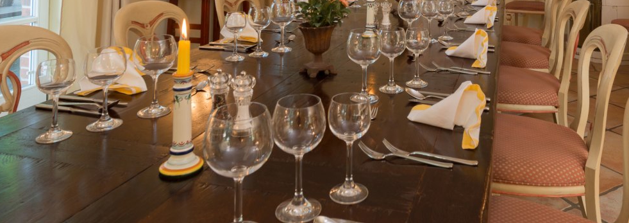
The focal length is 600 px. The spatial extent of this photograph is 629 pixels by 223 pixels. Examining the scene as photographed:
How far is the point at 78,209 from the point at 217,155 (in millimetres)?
316

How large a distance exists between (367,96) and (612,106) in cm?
317

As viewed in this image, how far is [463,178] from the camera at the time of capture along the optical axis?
1129 mm

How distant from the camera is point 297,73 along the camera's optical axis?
6.68 feet

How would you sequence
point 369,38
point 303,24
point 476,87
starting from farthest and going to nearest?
point 303,24 > point 369,38 > point 476,87

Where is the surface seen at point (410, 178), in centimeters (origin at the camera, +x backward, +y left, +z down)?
(-113, -18, 13)

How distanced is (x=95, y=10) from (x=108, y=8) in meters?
0.15

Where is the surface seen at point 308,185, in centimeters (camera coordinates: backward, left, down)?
(-111, 1, 13)

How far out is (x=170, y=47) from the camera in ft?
5.67

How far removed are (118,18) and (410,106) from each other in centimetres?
148

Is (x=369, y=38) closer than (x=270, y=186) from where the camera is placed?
No

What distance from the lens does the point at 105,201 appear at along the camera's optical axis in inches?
42.9

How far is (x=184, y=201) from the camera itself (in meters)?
1.08

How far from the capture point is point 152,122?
1538 millimetres

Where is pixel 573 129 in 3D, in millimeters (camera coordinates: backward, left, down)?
(-2281, -1022, 74)

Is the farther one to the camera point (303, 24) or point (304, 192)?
point (303, 24)

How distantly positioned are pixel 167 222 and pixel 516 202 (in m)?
0.86

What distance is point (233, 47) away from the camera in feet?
8.24

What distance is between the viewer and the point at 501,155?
1765 millimetres

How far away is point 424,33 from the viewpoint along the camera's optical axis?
1.91 m

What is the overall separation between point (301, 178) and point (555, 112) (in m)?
2.06

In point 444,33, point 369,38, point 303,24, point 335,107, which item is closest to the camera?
point 335,107

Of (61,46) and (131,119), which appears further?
(61,46)
